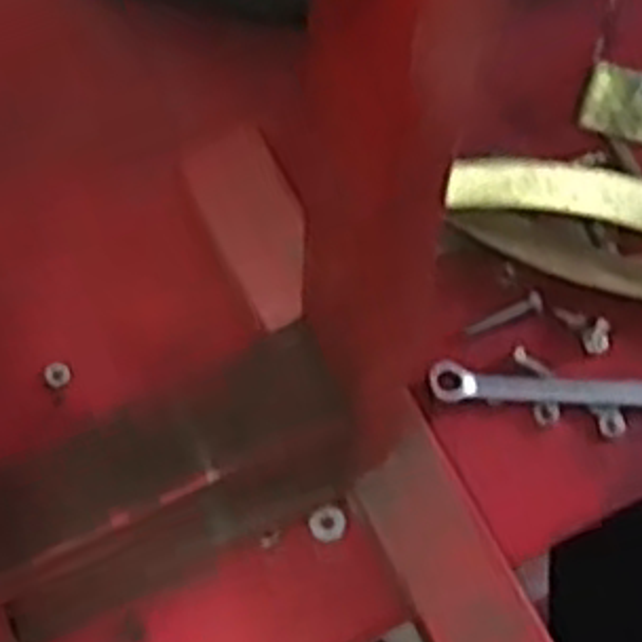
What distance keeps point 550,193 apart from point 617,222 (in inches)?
1.23

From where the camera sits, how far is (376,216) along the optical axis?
0.56m

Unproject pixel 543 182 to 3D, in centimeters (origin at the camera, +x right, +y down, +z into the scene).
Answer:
(9.4, -5.9, 55.9)

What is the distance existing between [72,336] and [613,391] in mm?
235

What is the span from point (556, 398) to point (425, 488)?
83 mm

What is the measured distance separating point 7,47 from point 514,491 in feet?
1.11

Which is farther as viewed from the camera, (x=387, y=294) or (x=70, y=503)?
(x=387, y=294)

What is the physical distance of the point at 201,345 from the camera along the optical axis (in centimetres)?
57.1

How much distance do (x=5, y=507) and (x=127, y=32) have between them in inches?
10.55

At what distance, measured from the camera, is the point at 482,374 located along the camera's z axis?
55.3 centimetres

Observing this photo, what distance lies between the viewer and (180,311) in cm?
58.0

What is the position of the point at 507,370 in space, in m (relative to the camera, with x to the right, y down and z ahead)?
(0.079, 0.021, 0.556)

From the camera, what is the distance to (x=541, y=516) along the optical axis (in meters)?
0.53

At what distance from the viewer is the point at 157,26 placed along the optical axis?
1.948 feet

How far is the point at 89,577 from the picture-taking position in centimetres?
50.4

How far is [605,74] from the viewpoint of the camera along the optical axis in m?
0.60

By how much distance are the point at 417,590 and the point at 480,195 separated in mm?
171

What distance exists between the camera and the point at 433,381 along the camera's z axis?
0.55 metres

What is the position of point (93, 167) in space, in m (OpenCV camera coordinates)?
(-0.109, -0.074, 0.617)
